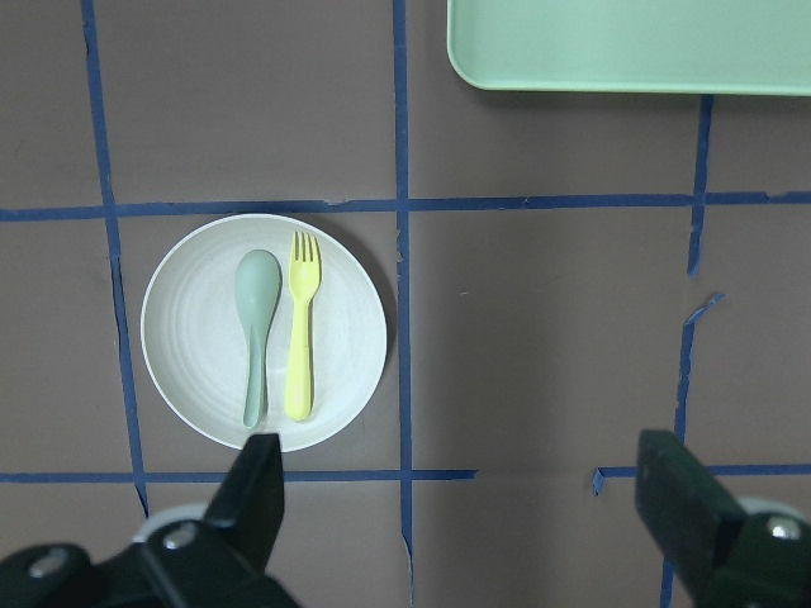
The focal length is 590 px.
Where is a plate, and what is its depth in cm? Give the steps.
Position in the image: (193, 341)
Edges: (141, 333), (385, 333)
Size in the image = 385 - 141 = 244 px
Real size ≈ 20.0 cm
Distance = focal length * real size / size in the image = 590 * 20.0 / 244 = 48.4 cm
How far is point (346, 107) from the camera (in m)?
0.466
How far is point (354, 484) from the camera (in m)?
0.531
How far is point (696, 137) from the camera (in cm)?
46.7
